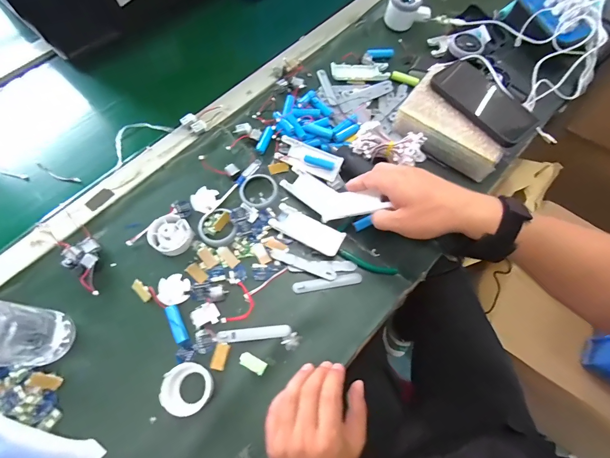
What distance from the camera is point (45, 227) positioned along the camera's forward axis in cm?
44.8

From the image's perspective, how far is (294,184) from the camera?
1.571 feet

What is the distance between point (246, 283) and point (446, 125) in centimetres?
38.5

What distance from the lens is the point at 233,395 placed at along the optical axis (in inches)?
15.13

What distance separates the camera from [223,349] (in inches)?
15.67

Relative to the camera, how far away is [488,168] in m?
0.468

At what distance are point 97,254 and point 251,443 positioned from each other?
1.055 feet

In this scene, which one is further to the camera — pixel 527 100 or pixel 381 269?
pixel 527 100

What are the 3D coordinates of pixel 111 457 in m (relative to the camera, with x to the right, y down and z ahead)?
(-0.222, 0.261, 0.357)

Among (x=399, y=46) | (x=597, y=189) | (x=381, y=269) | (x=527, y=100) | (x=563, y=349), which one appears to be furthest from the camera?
(x=597, y=189)

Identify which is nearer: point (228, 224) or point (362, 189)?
point (362, 189)

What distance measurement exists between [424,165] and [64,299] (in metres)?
0.568

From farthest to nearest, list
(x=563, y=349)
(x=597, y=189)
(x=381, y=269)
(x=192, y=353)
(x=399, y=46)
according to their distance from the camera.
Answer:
1. (x=597, y=189)
2. (x=563, y=349)
3. (x=399, y=46)
4. (x=381, y=269)
5. (x=192, y=353)

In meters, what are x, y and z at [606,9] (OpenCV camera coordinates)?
(0.655, -0.477, 0.677)

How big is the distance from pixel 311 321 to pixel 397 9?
0.593 m

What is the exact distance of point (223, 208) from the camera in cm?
46.7

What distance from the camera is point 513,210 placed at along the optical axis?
310mm

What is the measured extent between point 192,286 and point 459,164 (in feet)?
1.450

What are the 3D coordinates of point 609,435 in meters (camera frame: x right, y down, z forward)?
(0.649, 0.441, 0.665)

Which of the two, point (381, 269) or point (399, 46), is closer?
point (381, 269)

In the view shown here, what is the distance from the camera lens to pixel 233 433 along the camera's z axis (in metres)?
0.373

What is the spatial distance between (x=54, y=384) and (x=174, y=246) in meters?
0.211

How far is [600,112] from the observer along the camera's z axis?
44.86 inches
